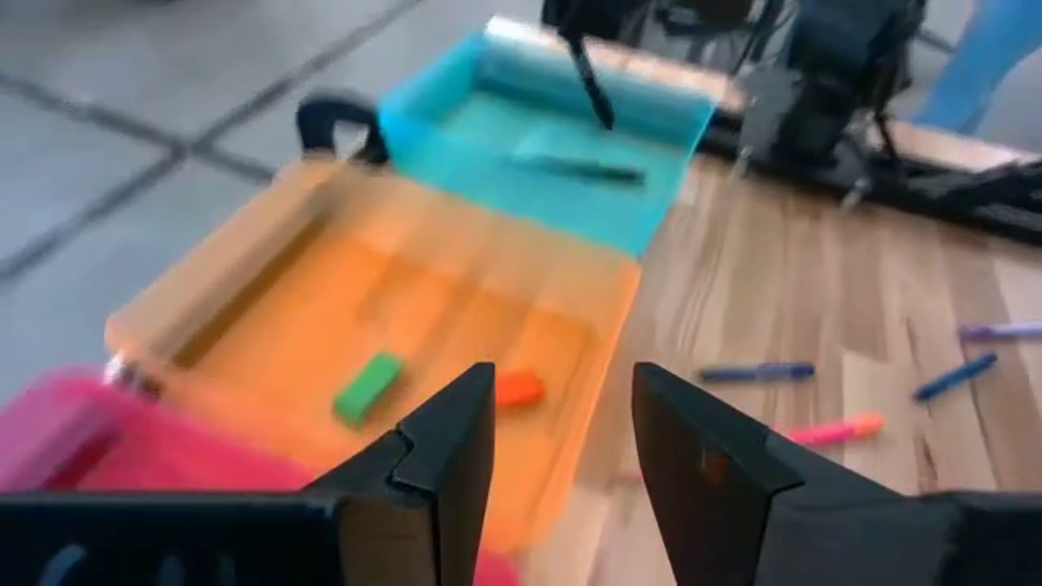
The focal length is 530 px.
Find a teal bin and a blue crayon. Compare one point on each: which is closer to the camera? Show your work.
Teal bin: pixel (490, 116), depth ≈ 54.2 cm
Blue crayon: pixel (979, 365), depth ≈ 37.9 cm
Compare the depths: 37.9 < 54.2
Closer: blue crayon
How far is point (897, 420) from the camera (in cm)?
34.8
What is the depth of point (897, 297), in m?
0.423
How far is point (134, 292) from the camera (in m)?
1.436
